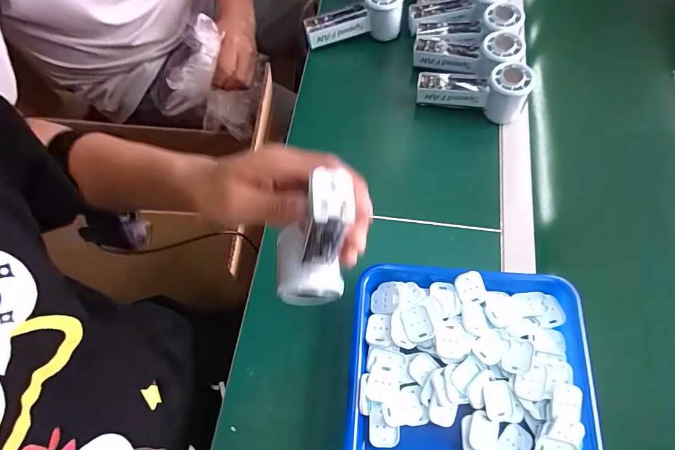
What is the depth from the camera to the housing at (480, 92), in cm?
53.6
